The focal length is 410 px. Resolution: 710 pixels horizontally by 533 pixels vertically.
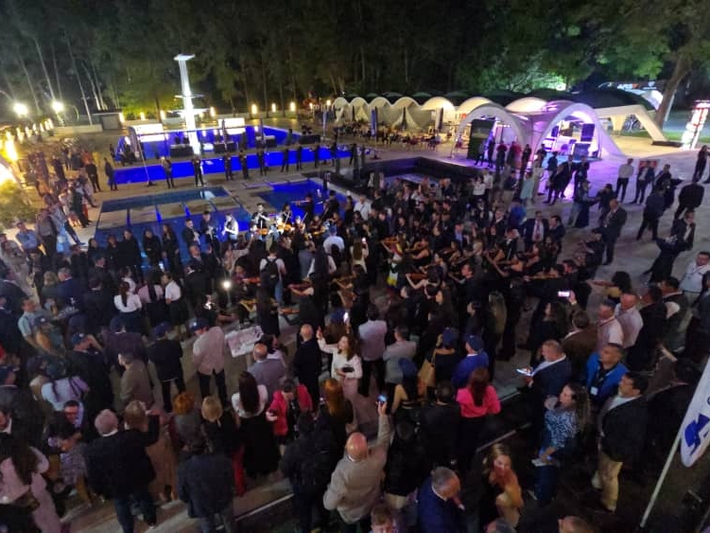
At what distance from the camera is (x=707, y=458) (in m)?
3.78

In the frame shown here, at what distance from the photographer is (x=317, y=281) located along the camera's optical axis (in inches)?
259

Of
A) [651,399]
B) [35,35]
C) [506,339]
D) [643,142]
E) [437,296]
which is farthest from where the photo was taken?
[35,35]

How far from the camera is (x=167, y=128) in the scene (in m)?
38.2

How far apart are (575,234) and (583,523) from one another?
10.0 meters

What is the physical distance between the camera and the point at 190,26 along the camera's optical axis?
128ft

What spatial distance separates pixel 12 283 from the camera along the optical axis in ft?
20.3

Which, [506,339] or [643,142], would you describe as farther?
[643,142]

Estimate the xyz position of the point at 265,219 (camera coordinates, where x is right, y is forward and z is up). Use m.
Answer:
(-2.64, 11.71, 1.37)

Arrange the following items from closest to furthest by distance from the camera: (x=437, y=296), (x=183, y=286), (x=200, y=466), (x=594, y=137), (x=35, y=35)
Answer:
(x=200, y=466) < (x=437, y=296) < (x=183, y=286) < (x=594, y=137) < (x=35, y=35)

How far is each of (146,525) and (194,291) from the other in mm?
3546

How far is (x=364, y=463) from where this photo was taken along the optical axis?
292 cm

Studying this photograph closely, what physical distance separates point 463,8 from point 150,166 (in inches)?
1176

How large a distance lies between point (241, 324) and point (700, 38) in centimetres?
2915

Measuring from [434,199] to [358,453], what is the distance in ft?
27.1

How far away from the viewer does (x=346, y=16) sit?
40.6 m

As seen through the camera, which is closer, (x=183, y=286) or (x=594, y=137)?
(x=183, y=286)

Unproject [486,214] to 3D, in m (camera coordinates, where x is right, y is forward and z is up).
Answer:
(3.01, 9.89, 1.21)

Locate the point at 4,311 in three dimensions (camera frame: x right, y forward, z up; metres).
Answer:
(-4.94, 5.36, -0.64)

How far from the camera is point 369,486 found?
3.10m

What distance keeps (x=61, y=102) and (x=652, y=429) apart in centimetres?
5631

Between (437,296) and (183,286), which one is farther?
(183,286)

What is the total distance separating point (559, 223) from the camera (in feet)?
26.1
